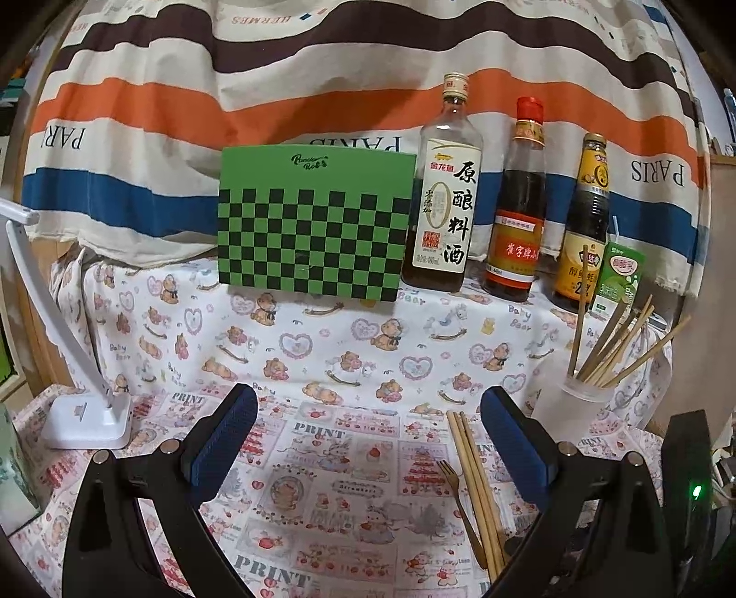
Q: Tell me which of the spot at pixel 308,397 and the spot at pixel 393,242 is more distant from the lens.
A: the spot at pixel 308,397
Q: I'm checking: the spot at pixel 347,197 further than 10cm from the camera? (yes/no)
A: yes
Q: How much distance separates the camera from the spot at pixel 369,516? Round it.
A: 18cm
